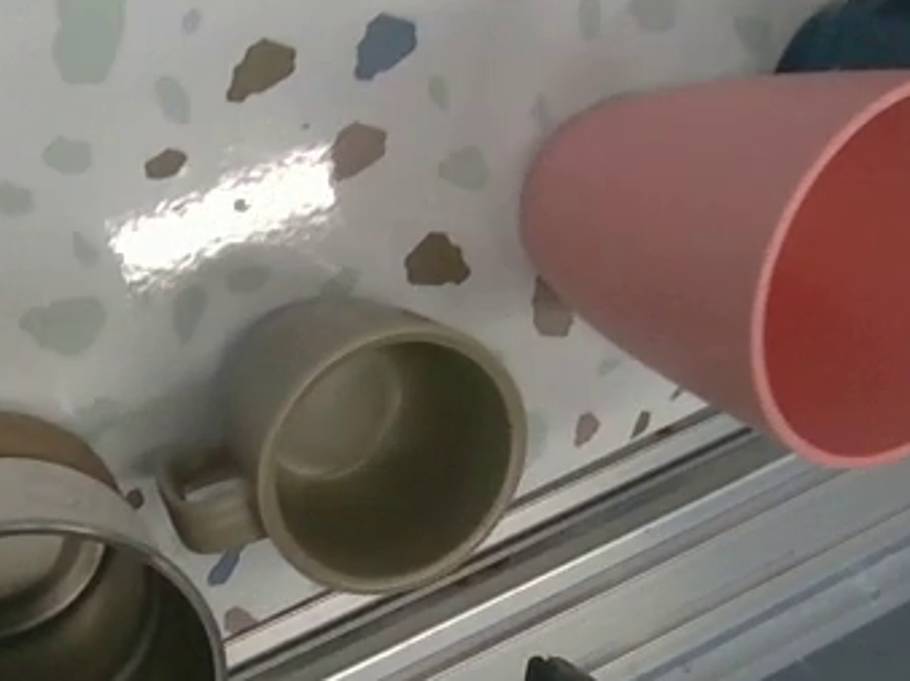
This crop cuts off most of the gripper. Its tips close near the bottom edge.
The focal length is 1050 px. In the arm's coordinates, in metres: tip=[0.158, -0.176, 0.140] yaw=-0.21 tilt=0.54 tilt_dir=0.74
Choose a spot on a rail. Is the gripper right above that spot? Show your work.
Rail: at (572, 625)
Spot straight below the gripper: (99, 392)
Gap right in the image ≈ 0.149 m
Gap up in the image ≈ -0.096 m
Image right, in the arm's axes = (cos(yaw), sin(yaw)) = (cos(-0.21), sin(-0.21)) = (0.978, -0.208)
Image up, in the arm's axes = (-sin(yaw), cos(yaw)) = (0.208, 0.978)
Move = gap right × image right + gap up × image up = 0.149 × (0.978, -0.208) + (-0.096) × (0.208, 0.978) = (0.126, -0.125) m
Target = tip + move = (0.158, -0.176) + (0.126, -0.125) = (0.284, -0.301) m
Distance to move = √(0.126² + (-0.125)²) = 0.177 m
Lined up (within 0.02 m)? 0.177 ≥ 0.02, so no
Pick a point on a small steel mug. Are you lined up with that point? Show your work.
Small steel mug: at (380, 445)
Spot straight below the gripper: (99, 392)
Gap right in the image ≈ 0.073 m
Gap up in the image ≈ -0.019 m
Image right, in the arm's axes = (cos(yaw), sin(yaw)) = (cos(-0.21), sin(-0.21)) = (0.978, -0.208)
Image up, in the arm's axes = (-sin(yaw), cos(yaw)) = (0.208, 0.978)
Move = gap right × image right + gap up × image up = 0.073 × (0.978, -0.208) + (-0.019) × (0.208, 0.978) = (0.067, -0.034) m
Target = tip + move = (0.158, -0.176) + (0.067, -0.034) = (0.225, -0.210) m
Distance to move = √(0.067² + (-0.034)²) = 0.075 m
Lined up (within 0.02 m)? 0.075 ≥ 0.02, so no
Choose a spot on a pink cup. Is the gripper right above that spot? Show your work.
Pink cup: at (811, 251)
Spot straight below the gripper: (99, 392)
Gap right in the image ≈ 0.167 m
Gap up in the image ≈ 0.037 m
Image right, in the arm's axes = (cos(yaw), sin(yaw)) = (cos(-0.21), sin(-0.21)) = (0.978, -0.208)
Image up, in the arm's axes = (-sin(yaw), cos(yaw)) = (0.208, 0.978)
Move = gap right × image right + gap up × image up = 0.167 × (0.978, -0.208) + 0.037 × (0.208, 0.978) = (0.171, 0.001) m
Target = tip + move = (0.158, -0.176) + (0.171, 0.001) = (0.329, -0.175) m
Distance to move = √(0.171² + 0.001²) = 0.171 m
Lined up (within 0.02 m)? 0.171 ≥ 0.02, so no
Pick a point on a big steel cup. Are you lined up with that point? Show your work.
Big steel cup: at (9, 650)
Spot straight below the gripper: (99, 392)
Gap right in the image ≈ -0.030 m
Gap up in the image ≈ -0.062 m
Image right, in the arm's axes = (cos(yaw), sin(yaw)) = (cos(-0.21), sin(-0.21)) = (0.978, -0.208)
Image up, in the arm's axes = (-sin(yaw), cos(yaw)) = (0.208, 0.978)
Move = gap right × image right + gap up × image up = -0.030 × (0.978, -0.208) + (-0.062) × (0.208, 0.978) = (-0.042, -0.054) m
Target = tip + move = (0.158, -0.176) + (-0.042, -0.054) = (0.116, -0.230) m
Distance to move = √((-0.042)² + (-0.054)²) = 0.068 m
Lined up (within 0.02 m)? 0.068 ≥ 0.02, so no
